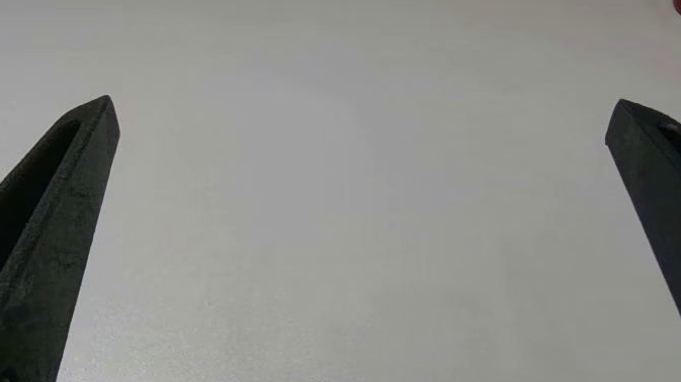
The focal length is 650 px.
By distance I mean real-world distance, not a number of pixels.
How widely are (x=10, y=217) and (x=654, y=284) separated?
26.6 centimetres

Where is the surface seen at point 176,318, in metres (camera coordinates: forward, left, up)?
(0.275, 0.069, -0.053)

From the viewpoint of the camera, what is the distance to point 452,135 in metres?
0.351

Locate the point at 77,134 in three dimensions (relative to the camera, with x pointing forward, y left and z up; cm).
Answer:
(10.4, 4.3, 0.9)

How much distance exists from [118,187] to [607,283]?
9.20 inches

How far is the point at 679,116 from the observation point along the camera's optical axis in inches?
14.17

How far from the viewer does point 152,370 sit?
0.258 meters

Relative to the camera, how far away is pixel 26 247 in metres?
0.084

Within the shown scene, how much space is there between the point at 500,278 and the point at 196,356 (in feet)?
0.429

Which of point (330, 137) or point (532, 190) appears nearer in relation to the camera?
point (532, 190)

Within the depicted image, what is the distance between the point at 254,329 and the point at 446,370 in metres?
0.078

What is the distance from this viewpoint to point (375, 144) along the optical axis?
1.140 feet

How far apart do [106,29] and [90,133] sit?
14.41 inches

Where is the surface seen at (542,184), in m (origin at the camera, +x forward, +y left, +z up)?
(0.325, -0.099, 0.004)

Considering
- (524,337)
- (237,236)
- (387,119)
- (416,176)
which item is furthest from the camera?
(387,119)

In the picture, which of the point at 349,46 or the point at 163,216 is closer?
the point at 163,216

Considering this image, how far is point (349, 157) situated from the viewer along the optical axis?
34.2cm

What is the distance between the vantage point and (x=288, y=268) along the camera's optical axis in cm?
29.2

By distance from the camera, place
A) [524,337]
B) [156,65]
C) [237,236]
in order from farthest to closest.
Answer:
1. [156,65]
2. [237,236]
3. [524,337]

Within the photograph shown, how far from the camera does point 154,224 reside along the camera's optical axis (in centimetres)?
31.1

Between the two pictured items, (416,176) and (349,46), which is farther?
(349,46)

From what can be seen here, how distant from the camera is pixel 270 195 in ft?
1.058

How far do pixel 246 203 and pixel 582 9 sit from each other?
0.892ft
